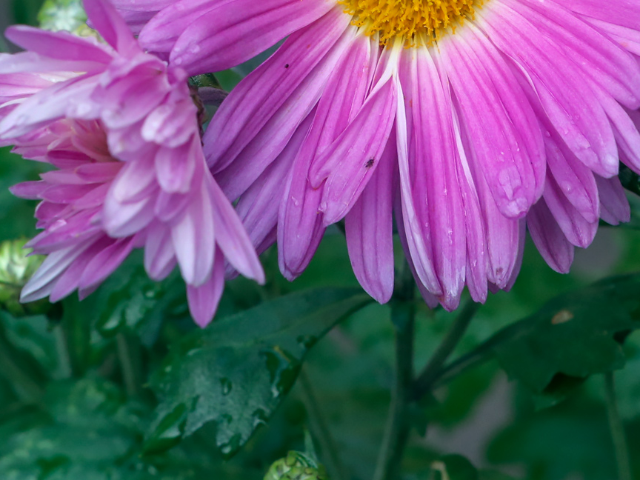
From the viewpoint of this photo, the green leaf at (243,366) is 0.183 m away.
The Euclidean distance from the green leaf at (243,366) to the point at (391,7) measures 0.046 m.
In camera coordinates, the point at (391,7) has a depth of 0.206 m.
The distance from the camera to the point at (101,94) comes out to 0.158 m.
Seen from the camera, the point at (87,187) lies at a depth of 0.168 m.
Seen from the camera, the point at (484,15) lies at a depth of 0.203 m.
